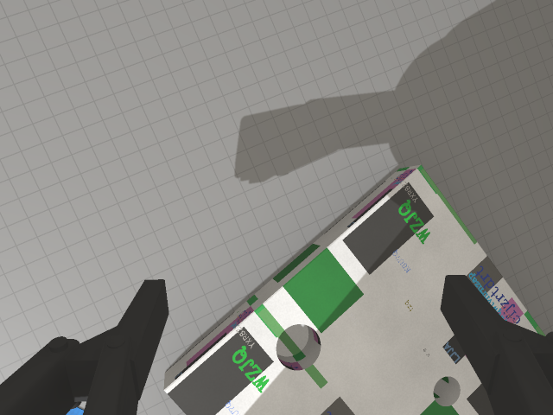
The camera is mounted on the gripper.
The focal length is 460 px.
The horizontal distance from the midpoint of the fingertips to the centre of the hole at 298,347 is 38 mm.
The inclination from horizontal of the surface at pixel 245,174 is 0 degrees.
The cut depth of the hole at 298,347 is 20 mm.
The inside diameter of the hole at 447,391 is 15 mm.
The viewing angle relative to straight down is 12 degrees.
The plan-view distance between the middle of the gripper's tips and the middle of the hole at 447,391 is 111 mm.
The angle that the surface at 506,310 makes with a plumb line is 90 degrees.
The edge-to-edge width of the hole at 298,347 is 22 mm.
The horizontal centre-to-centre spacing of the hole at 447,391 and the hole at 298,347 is 82 mm.
